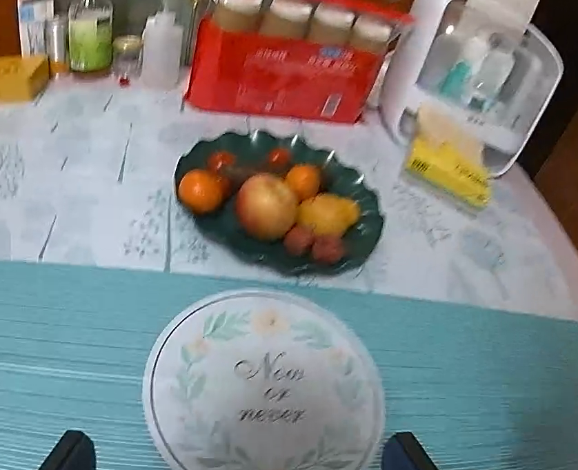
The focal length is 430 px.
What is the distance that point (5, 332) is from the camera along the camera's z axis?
294 millimetres

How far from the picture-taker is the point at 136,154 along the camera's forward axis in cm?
50.6

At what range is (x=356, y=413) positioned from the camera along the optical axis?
331 mm

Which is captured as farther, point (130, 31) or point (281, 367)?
point (130, 31)

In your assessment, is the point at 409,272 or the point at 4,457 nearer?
the point at 4,457

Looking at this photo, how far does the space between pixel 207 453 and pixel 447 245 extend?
0.405 metres

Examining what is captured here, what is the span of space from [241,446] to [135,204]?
0.280 metres

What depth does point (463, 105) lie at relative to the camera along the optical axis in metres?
0.634

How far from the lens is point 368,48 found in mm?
591

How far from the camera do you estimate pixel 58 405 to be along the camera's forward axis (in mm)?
265

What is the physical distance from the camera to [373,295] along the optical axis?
433mm

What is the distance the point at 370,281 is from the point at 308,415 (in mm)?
173

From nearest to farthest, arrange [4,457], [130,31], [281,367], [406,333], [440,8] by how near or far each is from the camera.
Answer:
[4,457] < [281,367] < [406,333] < [440,8] < [130,31]

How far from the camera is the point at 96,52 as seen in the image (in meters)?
0.606

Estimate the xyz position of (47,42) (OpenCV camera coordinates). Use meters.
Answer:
(-0.390, -0.357, 0.594)

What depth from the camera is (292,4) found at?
1.734ft

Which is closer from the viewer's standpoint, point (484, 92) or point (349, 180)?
point (349, 180)

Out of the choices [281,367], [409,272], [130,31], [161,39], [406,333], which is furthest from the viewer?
[130,31]

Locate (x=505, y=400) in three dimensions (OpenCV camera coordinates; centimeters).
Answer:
(23.5, 16.0, 38.3)

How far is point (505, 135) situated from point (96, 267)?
0.654 meters

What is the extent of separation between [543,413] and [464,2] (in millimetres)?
628

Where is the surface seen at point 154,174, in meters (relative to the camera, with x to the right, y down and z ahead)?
(-0.156, -0.076, 0.484)

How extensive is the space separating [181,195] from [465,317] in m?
0.337
